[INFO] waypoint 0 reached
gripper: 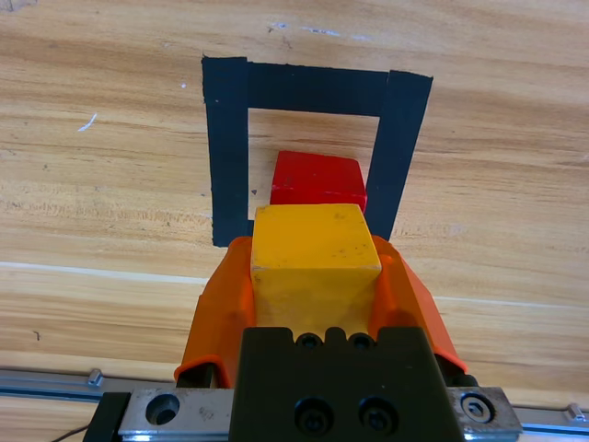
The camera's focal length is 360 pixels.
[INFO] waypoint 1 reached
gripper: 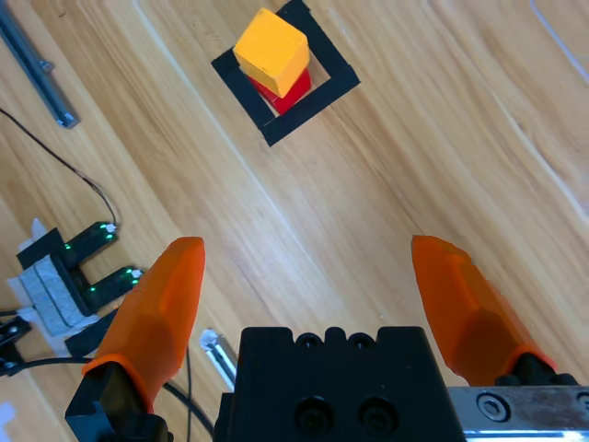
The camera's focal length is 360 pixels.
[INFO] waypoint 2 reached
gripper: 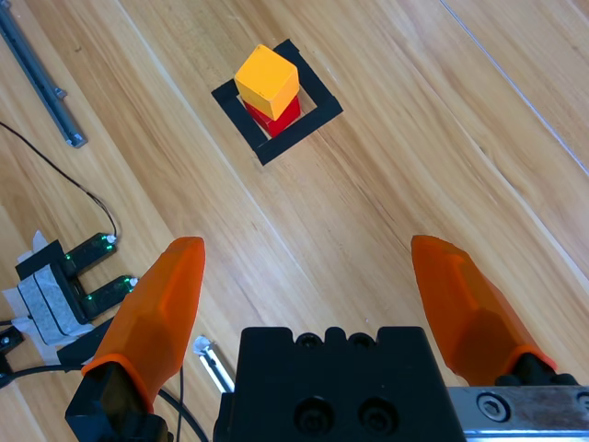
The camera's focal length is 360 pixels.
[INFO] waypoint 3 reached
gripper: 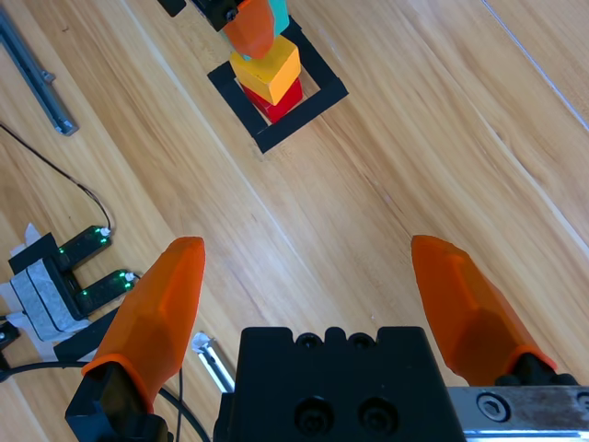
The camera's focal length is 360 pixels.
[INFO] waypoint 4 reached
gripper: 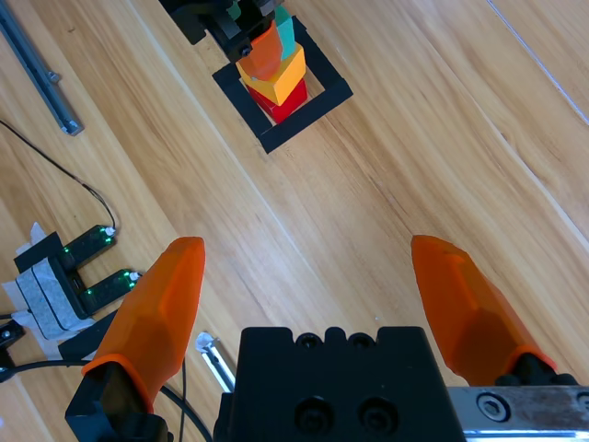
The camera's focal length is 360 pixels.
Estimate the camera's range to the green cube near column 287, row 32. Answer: About 24.9 cm
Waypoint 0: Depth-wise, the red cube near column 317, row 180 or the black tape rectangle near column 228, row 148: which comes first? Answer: The red cube
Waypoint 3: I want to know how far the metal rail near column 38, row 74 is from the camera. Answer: About 36.7 cm
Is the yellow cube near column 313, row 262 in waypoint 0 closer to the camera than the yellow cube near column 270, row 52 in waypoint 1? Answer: Yes
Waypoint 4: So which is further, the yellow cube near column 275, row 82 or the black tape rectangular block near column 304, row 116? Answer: The black tape rectangular block
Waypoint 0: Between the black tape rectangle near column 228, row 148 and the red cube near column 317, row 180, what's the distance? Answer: About 5.3 cm
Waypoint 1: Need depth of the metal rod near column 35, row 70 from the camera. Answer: About 35.3 cm
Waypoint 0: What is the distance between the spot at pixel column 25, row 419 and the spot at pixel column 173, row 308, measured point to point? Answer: About 22.8 cm
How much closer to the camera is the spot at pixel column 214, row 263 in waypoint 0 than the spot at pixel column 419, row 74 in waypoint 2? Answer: 15.2 cm
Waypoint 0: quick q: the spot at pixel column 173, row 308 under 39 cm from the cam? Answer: Yes
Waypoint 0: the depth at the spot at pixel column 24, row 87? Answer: About 16.7 cm
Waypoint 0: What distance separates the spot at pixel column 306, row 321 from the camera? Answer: About 13.1 cm
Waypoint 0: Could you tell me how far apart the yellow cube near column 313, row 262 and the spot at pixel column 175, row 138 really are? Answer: About 10.5 cm
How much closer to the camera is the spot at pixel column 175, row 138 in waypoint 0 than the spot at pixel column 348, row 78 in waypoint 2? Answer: 20.1 cm
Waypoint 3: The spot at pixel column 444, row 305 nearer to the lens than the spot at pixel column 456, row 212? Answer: Yes
